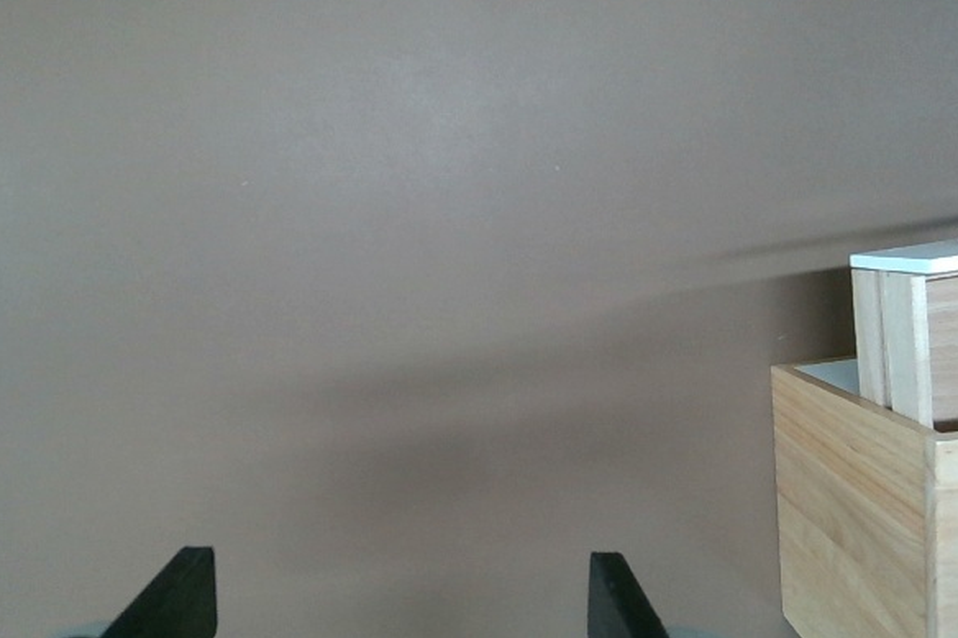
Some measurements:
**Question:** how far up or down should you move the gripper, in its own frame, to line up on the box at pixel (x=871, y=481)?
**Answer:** 2.9 inches down

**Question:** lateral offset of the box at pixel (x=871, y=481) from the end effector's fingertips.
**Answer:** 12.2 inches right

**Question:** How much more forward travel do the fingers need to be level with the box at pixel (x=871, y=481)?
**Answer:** 10.8 inches

